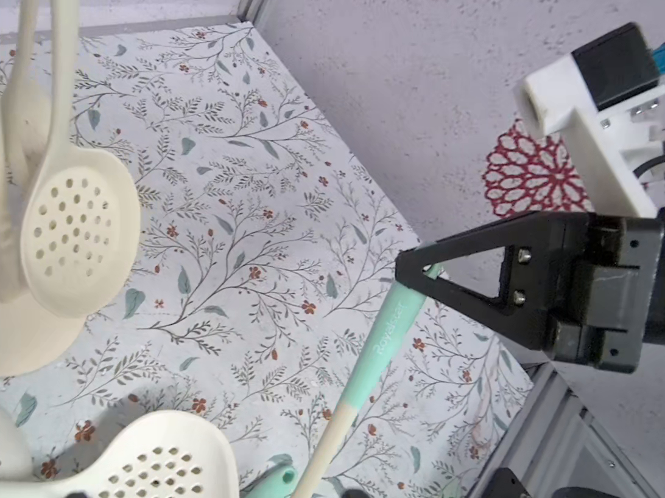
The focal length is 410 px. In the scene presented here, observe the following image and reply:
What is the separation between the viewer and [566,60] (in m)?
0.22

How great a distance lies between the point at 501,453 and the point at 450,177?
36.9cm

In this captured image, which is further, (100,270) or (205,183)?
(205,183)

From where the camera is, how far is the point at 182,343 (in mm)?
371

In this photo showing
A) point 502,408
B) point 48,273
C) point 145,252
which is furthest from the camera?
point 502,408

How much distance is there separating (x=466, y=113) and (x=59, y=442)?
634mm

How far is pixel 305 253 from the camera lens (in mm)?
522

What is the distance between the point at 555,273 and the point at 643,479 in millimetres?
648

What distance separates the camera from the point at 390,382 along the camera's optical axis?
505 mm

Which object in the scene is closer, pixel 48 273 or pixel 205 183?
pixel 48 273

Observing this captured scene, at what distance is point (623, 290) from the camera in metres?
0.22

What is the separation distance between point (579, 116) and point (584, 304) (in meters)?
0.08

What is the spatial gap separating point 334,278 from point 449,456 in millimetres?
232

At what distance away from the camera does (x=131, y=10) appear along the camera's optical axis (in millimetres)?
569

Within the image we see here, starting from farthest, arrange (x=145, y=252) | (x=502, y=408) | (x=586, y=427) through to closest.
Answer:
1. (x=586, y=427)
2. (x=502, y=408)
3. (x=145, y=252)

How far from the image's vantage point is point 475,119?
653 mm

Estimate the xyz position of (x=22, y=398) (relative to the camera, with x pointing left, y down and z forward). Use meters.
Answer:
(0.245, 0.112, 0.270)

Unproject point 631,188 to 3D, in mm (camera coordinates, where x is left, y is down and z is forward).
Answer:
(-126, -23, 223)

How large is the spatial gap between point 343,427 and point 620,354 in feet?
0.47

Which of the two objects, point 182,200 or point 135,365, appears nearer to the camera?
point 135,365

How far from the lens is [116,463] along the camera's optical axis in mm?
266

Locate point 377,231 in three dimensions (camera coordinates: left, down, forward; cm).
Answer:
(-5.6, -2.1, 62.3)

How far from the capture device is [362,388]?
0.26m
